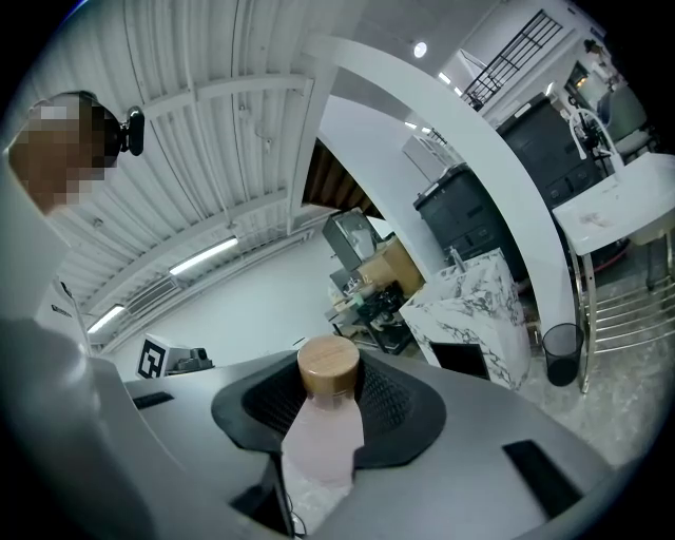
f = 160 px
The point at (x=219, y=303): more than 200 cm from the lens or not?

Yes

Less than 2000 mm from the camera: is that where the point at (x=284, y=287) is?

No

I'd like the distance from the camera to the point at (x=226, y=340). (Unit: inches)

109.8 in

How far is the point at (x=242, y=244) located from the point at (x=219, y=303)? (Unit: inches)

54.0 in

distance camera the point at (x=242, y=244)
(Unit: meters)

3.133 m

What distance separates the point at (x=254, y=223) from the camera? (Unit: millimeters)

2777 mm

